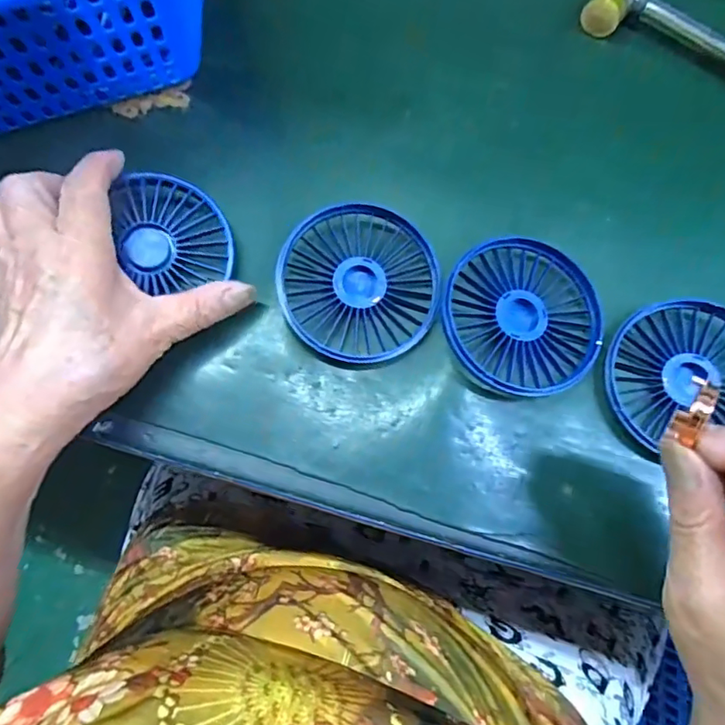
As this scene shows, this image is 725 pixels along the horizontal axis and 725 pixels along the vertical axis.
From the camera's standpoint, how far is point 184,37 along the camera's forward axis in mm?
305

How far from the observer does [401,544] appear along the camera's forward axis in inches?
20.27

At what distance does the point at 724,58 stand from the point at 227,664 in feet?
1.44

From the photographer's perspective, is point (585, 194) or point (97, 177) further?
point (585, 194)

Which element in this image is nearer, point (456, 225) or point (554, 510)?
point (554, 510)

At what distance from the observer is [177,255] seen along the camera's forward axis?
29.7 centimetres

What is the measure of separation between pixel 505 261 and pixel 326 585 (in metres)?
0.21

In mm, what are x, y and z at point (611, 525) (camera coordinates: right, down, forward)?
(126, 83, 278)

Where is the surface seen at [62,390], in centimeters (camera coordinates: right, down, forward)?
(-12.9, 1.2, 23.7)

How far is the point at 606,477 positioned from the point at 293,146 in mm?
259

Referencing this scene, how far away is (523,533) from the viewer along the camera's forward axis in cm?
28.2

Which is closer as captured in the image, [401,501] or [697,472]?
[697,472]

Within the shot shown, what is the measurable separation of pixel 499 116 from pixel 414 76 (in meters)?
0.06

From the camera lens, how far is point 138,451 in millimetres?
288

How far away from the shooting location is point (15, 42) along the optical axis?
0.26 metres

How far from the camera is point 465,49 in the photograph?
366 millimetres

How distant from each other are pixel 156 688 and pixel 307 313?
180 millimetres

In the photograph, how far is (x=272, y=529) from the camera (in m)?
0.47

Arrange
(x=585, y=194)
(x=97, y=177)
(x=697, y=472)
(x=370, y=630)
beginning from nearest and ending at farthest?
(x=697, y=472) < (x=97, y=177) < (x=370, y=630) < (x=585, y=194)

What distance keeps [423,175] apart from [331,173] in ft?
0.18

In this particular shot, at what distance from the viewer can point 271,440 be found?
28.7 cm

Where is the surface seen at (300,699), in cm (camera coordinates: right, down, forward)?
(-2.3, 12.7, 20.7)

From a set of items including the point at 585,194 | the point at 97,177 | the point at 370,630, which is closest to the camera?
the point at 97,177
